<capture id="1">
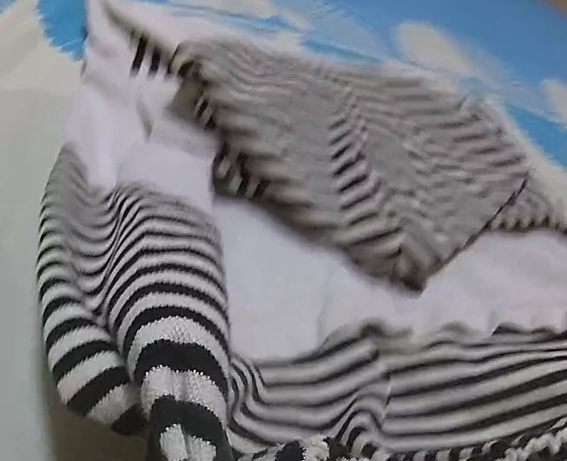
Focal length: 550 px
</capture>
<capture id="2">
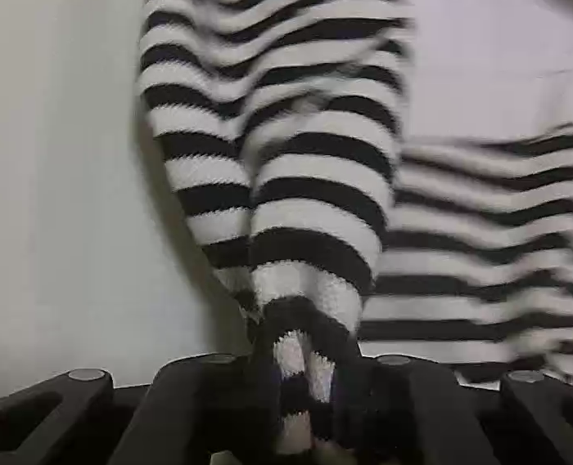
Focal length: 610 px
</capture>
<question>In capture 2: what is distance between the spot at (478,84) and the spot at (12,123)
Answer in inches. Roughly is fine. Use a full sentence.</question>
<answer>The Euclidean distance from the spot at (478,84) to the spot at (12,123) measures 7 inches.</answer>
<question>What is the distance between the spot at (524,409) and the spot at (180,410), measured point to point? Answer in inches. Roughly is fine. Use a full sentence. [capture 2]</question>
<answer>The distance separating the spot at (524,409) and the spot at (180,410) is roughly 2 inches.</answer>
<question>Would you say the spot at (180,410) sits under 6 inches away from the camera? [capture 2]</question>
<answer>yes</answer>
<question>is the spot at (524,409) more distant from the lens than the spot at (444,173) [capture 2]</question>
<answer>no</answer>
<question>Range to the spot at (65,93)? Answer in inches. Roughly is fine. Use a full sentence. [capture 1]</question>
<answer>The distance from the camera to the spot at (65,93) is 17 inches.</answer>
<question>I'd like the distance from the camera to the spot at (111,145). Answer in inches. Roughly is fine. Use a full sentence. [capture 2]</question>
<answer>Seen from the camera, the spot at (111,145) lies at a depth of 8 inches.</answer>
